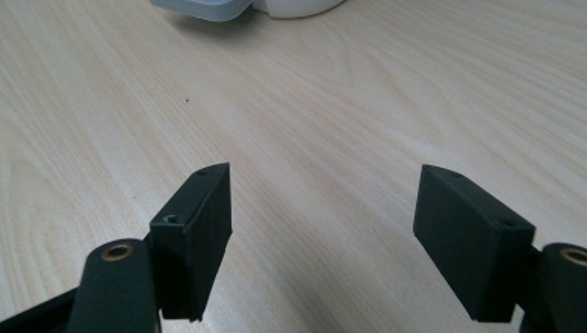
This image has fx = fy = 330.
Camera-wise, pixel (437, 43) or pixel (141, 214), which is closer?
pixel (141, 214)
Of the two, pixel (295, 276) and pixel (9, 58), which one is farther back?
pixel (9, 58)
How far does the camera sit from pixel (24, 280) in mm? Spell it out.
one hundred forty-one millimetres
